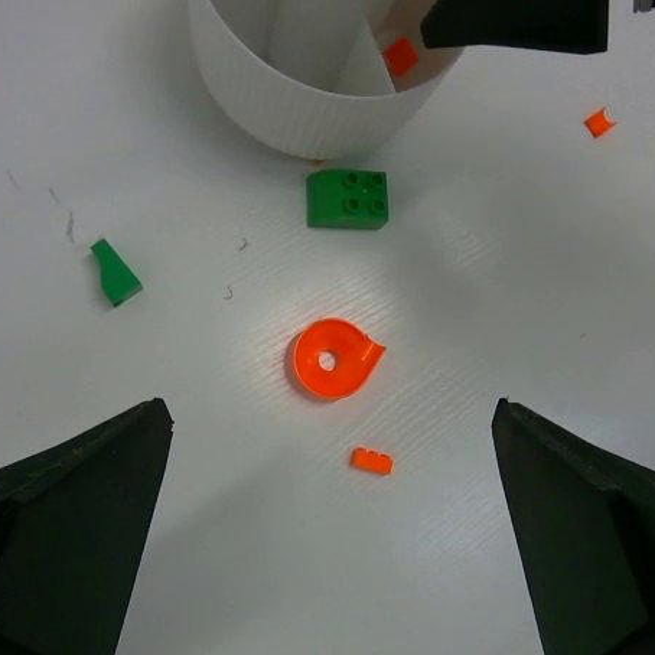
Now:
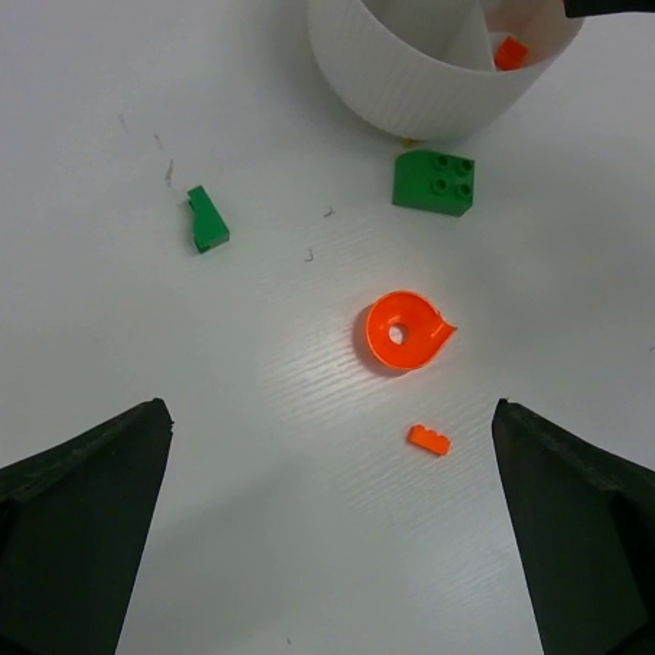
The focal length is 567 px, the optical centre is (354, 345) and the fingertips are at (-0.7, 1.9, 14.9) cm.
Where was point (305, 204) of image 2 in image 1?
[217, 240]
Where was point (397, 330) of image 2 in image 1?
[326, 357]
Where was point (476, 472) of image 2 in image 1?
[423, 486]
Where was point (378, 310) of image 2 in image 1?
[305, 342]
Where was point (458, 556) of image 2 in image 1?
[413, 568]
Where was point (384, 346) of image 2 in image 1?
[315, 378]
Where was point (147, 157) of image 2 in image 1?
[44, 212]
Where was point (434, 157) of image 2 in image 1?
[344, 176]
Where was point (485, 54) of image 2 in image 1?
[379, 73]
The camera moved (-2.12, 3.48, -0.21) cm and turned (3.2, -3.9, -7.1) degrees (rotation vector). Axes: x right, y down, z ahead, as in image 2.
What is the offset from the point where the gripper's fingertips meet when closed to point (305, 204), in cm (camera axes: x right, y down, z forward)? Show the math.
Same point in image 1: (217, 240)
Lens distortion: small
With the camera's turn undone = (217, 240) rotated by (-3.2, 3.9, 7.1) degrees = (270, 260)
Disparity in y = 260 - 204 = 56 px
Pixels from centre = 260 - 345 = -85 px
Depth = (focal length * move down - pixels from centre * move ahead) / disparity = (567 * 3.48 - (-85) * (-0.21)) / 56 = (1973.16 - 17.85) / 56 = 1955.31 / 56 = 34.9 cm
Right of the camera = (x - centre x) * depth / focal length = (305 - 354) * 34.9 / 567 = -3.0 cm
Down from the camera = (y - centre y) * depth / focal length = (204 - 345) * 34.9 / 567 = -8.7 cm
Offset = (right, down, depth) - fingertips = (-3.0, -8.7, 34.9) - (-0.7, 1.9, 14.9) = (-2.3, -10.6, 20.0) cm
Between the fingers? no
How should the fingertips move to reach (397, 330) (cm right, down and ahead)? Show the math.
Same point in image 1: (326, 357)
Lens distortion: small
With the camera's turn undone = (326, 357) rotated by (-3.2, 3.9, 7.1) degrees = (361, 387)
Disparity in y = 387 - 330 = 57 px
Pixels from centre = 387 - 345 = 42 px
Depth = (focal length * move down - pixels from centre * move ahead) / disparity = (567 * 3.48 - 42 * (-0.21)) / 57 = (1973.16 - (-8.82)) / 57 = 1981.98 / 57 = 34.8 cm
Right of the camera = (x - centre x) * depth / focal length = (397 - 354) * 34.8 / 567 = 2.6 cm
Down from the camera = (y - centre y) * depth / focal length = (330 - 345) * 34.8 / 567 = -0.9 cm
Offset = (right, down, depth) - fingertips = (2.6, -0.9, 34.8) - (-0.7, 1.9, 14.9) = (3.3, -2.8, 19.9) cm
Between the fingers? no
